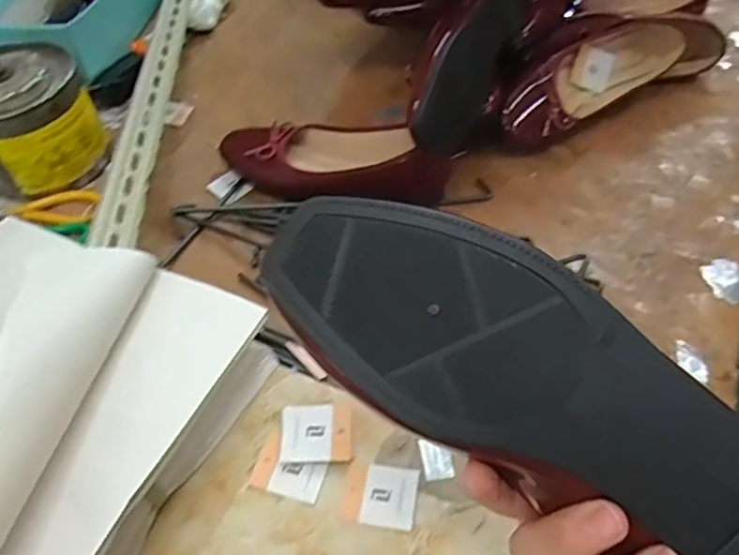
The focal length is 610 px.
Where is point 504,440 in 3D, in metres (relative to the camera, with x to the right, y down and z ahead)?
(0.047, 0.057, 0.214)

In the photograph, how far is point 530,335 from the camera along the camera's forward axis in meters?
0.22

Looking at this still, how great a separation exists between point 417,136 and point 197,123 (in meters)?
0.32

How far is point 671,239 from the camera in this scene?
59.7cm

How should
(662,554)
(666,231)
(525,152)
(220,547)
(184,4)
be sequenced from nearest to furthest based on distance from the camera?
(662,554) → (220,547) → (666,231) → (525,152) → (184,4)

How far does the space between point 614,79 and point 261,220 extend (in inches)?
17.76

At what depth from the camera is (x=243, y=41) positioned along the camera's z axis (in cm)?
84.8

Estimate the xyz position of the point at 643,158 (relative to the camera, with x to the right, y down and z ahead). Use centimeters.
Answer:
(30.3, -13.1, 67.5)

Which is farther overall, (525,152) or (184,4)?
(184,4)

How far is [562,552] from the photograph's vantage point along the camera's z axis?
0.717 feet

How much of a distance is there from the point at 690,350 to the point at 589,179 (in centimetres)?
22.8

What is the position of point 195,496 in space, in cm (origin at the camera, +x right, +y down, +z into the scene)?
(-12.4, 15.6, 43.7)

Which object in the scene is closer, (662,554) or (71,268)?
(662,554)

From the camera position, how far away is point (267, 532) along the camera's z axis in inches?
16.55

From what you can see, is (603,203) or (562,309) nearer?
(562,309)

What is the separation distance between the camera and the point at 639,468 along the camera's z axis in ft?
0.70

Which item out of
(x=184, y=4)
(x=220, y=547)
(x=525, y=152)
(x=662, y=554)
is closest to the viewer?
(x=662, y=554)

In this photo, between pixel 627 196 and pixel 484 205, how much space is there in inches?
6.02

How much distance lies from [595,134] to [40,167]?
1.946 feet

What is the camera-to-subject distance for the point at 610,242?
604 millimetres

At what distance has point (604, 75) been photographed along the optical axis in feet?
2.35

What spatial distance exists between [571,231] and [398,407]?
45.4 centimetres

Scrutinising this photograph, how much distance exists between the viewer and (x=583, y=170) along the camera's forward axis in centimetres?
66.8
